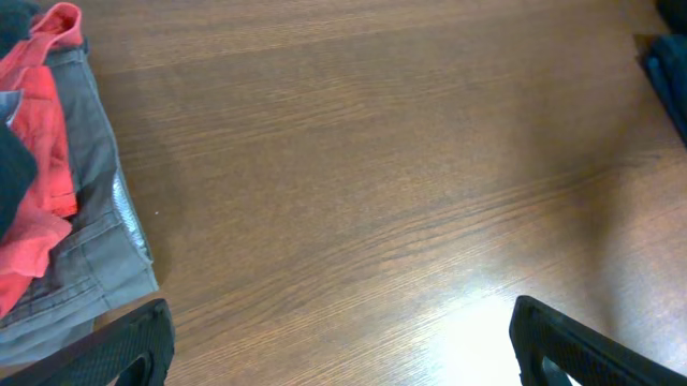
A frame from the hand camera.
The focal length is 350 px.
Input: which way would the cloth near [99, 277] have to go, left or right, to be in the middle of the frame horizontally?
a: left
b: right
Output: b
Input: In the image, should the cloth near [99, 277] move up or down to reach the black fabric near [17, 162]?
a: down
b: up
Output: b
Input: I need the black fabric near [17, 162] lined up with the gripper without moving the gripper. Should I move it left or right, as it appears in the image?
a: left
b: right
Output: b
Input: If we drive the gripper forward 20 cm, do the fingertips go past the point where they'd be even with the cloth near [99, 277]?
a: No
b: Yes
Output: b
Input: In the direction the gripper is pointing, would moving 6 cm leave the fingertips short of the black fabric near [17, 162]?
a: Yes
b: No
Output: a
